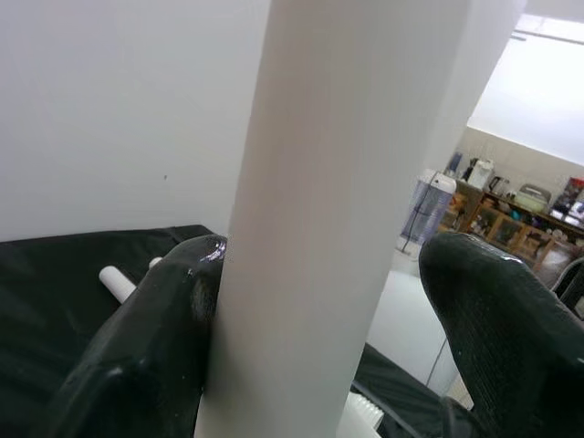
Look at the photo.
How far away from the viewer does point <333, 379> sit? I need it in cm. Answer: 7.3
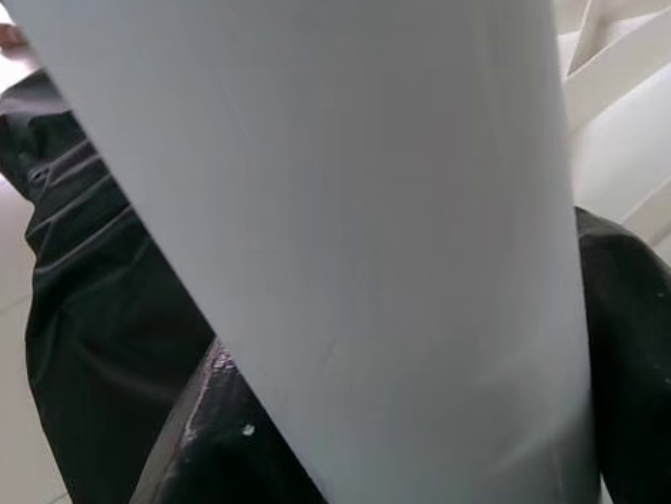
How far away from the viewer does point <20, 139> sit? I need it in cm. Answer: 50.0
